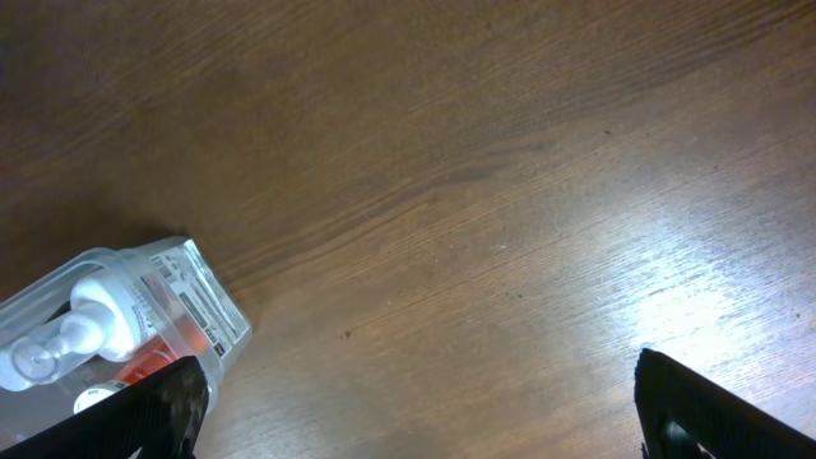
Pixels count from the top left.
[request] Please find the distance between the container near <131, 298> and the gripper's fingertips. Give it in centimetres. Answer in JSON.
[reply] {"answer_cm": 24.3}
